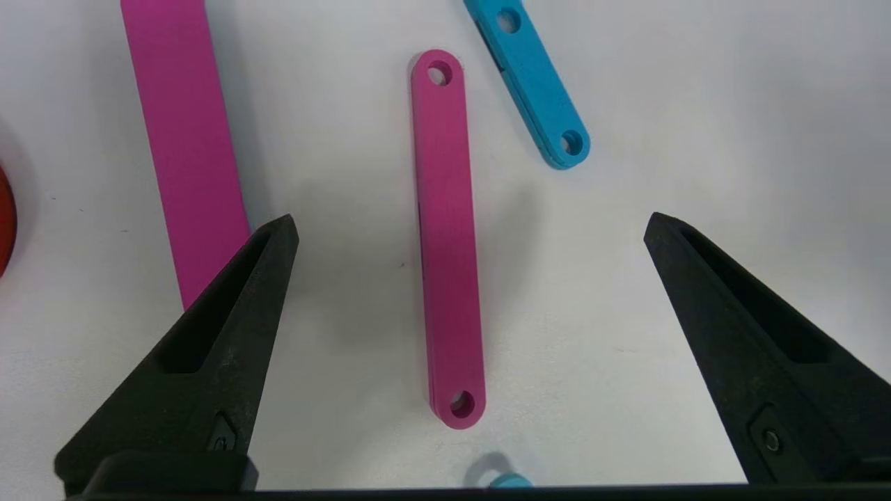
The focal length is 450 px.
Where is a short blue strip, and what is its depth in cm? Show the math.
Location: (532, 86)
Endpoints: (508, 88), (553, 65)
Apparent size = √((553 − 508)² + (88 − 65)²) = 51 px
True size ≈ 1.9 cm
Depth = focal length × true size / apparent size = 450 × 1.9 / 51 = 16.8 cm
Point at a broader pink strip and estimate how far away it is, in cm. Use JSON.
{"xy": [184, 139], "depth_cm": 12.4}
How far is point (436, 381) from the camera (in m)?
0.146
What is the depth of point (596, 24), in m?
0.187
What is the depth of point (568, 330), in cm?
17.2
